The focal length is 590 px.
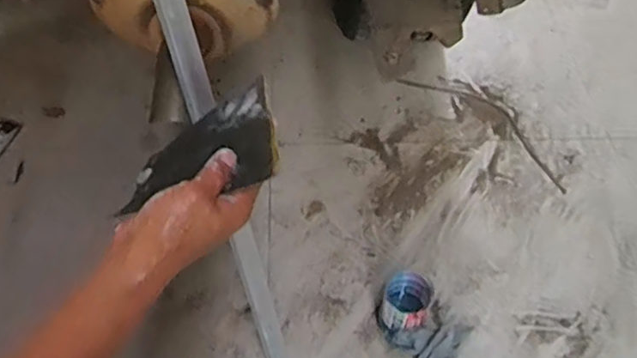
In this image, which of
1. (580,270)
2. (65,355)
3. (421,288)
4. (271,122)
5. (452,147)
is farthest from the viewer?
(452,147)

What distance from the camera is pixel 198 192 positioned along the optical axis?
1.337 ft

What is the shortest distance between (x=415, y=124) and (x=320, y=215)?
0.848 ft

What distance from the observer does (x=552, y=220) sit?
93.0cm

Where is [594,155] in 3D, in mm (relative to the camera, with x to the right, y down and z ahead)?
(465, -39, 1009)

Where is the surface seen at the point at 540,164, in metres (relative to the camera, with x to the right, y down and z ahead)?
(0.371, -0.025, 1.000)

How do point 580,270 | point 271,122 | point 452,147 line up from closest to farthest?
point 271,122, point 580,270, point 452,147

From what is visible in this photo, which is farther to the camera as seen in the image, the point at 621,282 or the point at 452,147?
the point at 452,147

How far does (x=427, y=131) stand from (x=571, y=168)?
0.244 metres

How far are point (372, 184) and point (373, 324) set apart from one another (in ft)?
0.806

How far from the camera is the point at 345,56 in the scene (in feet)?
3.648

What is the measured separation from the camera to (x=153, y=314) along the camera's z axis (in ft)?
2.646

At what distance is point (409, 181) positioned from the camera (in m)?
0.974

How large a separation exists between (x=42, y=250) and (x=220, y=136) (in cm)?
52.2

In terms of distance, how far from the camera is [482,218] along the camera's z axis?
927mm

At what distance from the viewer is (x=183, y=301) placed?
807 millimetres

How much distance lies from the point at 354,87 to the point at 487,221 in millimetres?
348

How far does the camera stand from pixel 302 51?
3.754 ft

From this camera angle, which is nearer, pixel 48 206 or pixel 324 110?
pixel 48 206

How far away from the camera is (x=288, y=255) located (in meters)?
0.880

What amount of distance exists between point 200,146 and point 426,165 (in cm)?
58.2

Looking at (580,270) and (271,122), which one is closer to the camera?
(271,122)

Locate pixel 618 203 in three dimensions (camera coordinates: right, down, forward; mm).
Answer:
(464, 38, 928)
